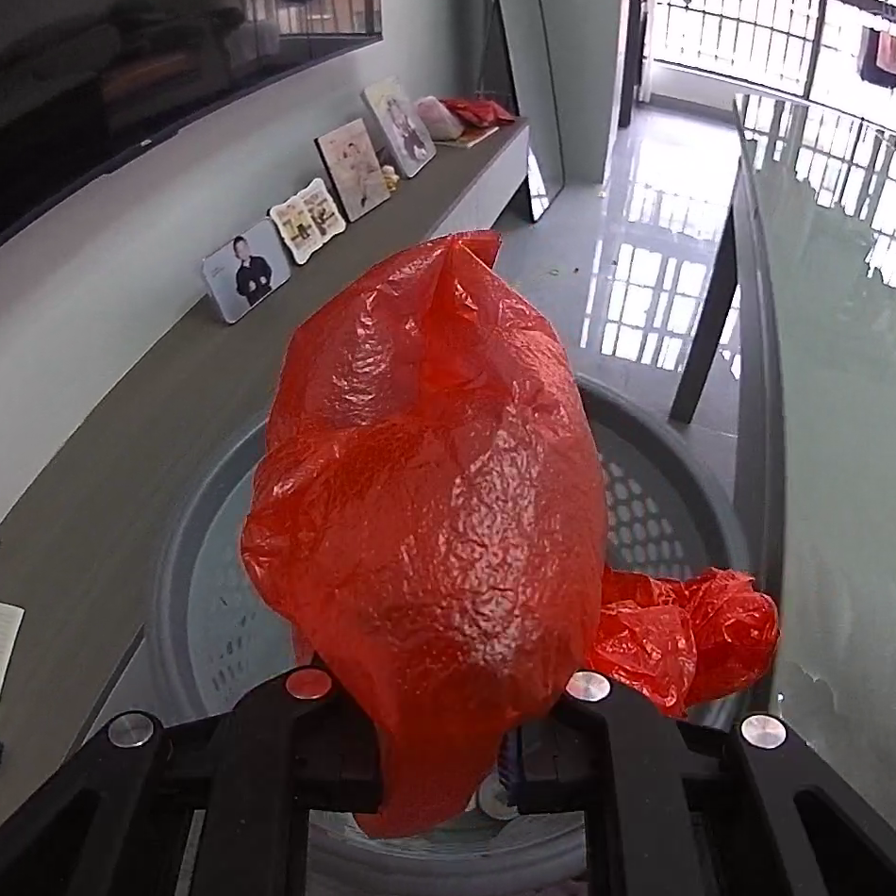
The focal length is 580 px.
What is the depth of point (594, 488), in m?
0.095
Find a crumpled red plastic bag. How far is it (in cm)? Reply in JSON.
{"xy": [437, 533], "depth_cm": 7.6}
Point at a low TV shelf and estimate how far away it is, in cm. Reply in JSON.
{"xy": [97, 476], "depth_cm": 67.5}
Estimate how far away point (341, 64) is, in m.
1.100
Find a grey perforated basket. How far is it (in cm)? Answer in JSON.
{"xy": [644, 486], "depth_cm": 28.7}
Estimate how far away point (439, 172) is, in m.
1.302
